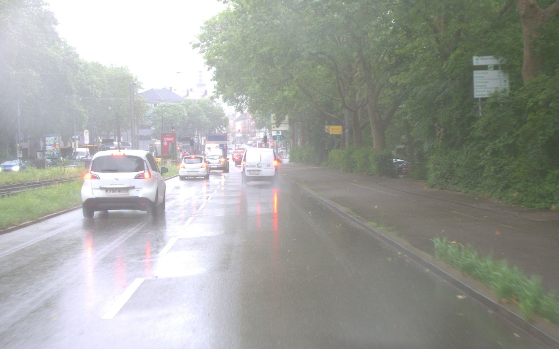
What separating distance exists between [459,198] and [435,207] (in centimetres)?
317

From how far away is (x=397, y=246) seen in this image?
53.0ft

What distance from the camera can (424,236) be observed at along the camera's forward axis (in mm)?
16793

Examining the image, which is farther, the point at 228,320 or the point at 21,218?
the point at 21,218

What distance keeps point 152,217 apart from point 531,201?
8.96 metres

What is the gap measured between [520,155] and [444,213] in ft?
21.0

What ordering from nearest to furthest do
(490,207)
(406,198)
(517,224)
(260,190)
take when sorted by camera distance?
(517,224), (490,207), (406,198), (260,190)

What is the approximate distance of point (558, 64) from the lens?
24.0 m

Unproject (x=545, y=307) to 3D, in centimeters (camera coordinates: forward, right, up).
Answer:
(854, 229, -117)

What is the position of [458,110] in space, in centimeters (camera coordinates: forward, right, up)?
(3020, 549, 183)

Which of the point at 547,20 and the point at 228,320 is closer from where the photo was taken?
the point at 228,320

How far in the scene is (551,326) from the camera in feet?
27.2

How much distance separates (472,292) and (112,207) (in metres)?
14.1

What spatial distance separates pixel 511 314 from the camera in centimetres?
912

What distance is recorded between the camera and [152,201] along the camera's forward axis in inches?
915

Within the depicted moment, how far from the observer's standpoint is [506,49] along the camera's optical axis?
91.0 ft

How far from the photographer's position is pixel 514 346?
9250 mm

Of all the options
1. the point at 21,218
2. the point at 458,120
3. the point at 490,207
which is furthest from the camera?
the point at 458,120

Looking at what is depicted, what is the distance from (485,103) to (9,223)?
47.0 feet

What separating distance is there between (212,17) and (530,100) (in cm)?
5526

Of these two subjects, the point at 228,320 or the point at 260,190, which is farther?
the point at 260,190

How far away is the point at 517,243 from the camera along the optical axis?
14520 millimetres

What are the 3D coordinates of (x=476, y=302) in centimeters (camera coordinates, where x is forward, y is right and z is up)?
(1023, 204, -134)
